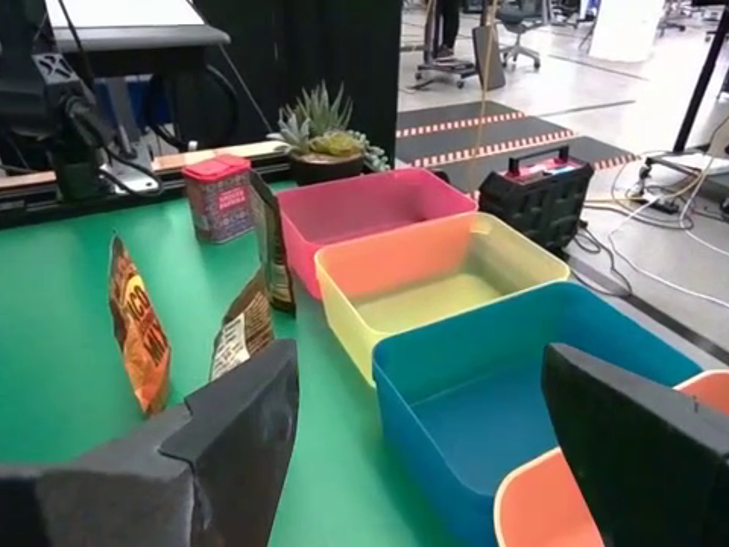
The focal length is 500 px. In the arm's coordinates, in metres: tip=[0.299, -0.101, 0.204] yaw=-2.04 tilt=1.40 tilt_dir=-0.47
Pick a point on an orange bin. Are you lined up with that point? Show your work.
Orange bin: at (542, 515)
Going straight down, the gripper lands: below the picture
Offset right in the picture ≈ 0.077 m
Offset up in the picture ≈ 0.070 m
Picture right, in the arm's axes = (cos(yaw), sin(yaw)) = (cos(-2.04), sin(-2.04)) = (-0.452, -0.892)
Picture up, in the arm's axes = (-sin(yaw), cos(yaw)) = (0.892, -0.452)
Move = offset right × picture right + offset up × picture up = 0.077 × (-0.452, -0.892) + 0.070 × (0.892, -0.452) = (0.028, -0.100) m
Goal = tip + move = (0.299, -0.101) + (0.028, -0.100) = (0.327, -0.201) m
Length of the move = √(0.028² + (-0.100)²) = 0.104 m
Lined up (within 0.02 m)? 0.104 ≥ 0.02, so no
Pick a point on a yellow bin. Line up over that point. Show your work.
Yellow bin: at (407, 275)
Going straight down, the gripper lands: below the picture
Offset right in the picture ≈ 0.020 m
Offset up in the picture ≈ 0.328 m
Picture right, in the arm's axes = (cos(yaw), sin(yaw)) = (cos(-2.04), sin(-2.04)) = (-0.452, -0.892)
Picture up, in the arm's axes = (-sin(yaw), cos(yaw)) = (0.892, -0.452)
Move = offset right × picture right + offset up × picture up = 0.020 × (-0.452, -0.892) + 0.328 × (0.892, -0.452) = (0.284, -0.166) m
Goal = tip + move = (0.299, -0.101) + (0.284, -0.166) = (0.583, -0.267) m
Length of the move = √(0.284² + (-0.166)²) = 0.329 m
Already lined up (within 0.02 m)? 0.329 ≥ 0.02, so no
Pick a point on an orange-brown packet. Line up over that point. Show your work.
Orange-brown packet: at (140, 336)
Going straight down, the gripper lands: below the picture
Offset right in the picture ≈ -0.164 m
Offset up in the picture ≈ 0.171 m
Picture right, in the arm's axes = (cos(yaw), sin(yaw)) = (cos(-2.04), sin(-2.04)) = (-0.452, -0.892)
Picture up, in the arm's axes = (-sin(yaw), cos(yaw)) = (0.892, -0.452)
Move = offset right × picture right + offset up × picture up = -0.164 × (-0.452, -0.892) + 0.171 × (0.892, -0.452) = (0.227, 0.069) m
Goal = tip + move = (0.299, -0.101) + (0.227, 0.069) = (0.526, -0.032) m
Length of the move = √(0.227² + 0.069²) = 0.237 m
Already lined up (within 0.02 m)? 0.237 ≥ 0.02, so no
